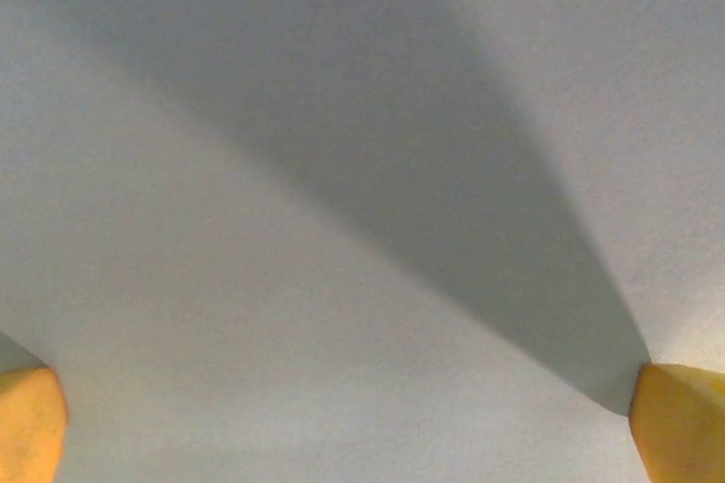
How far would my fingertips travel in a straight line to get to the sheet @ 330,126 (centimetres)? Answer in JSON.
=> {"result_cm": 4.7}
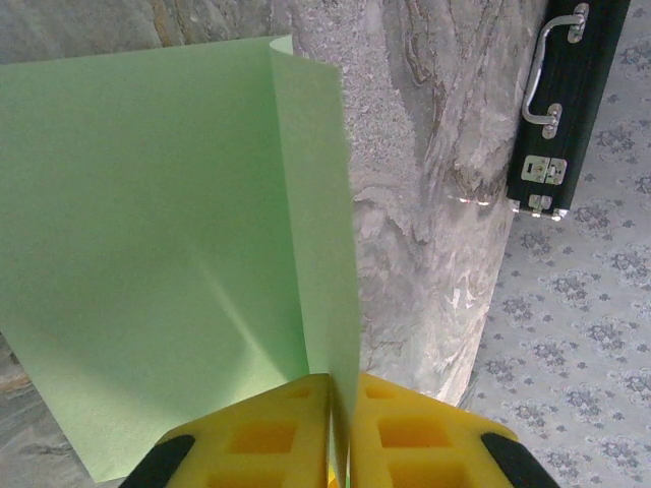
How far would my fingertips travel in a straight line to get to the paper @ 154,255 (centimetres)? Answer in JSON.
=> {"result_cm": 5.8}
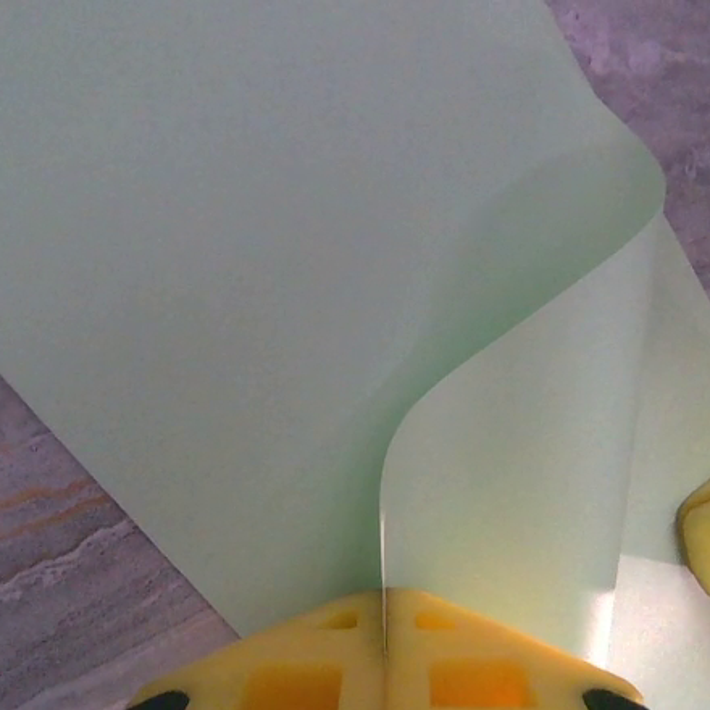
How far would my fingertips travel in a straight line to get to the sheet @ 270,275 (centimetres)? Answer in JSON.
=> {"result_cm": 5.3}
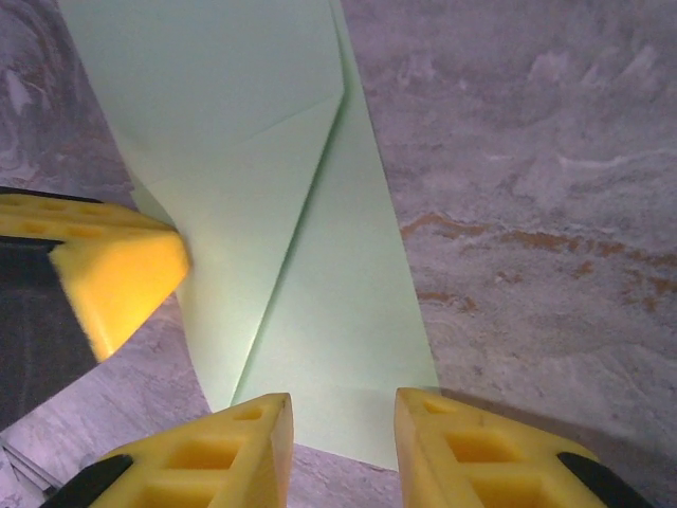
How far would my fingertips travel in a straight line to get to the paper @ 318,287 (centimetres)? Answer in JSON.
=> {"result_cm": 3.1}
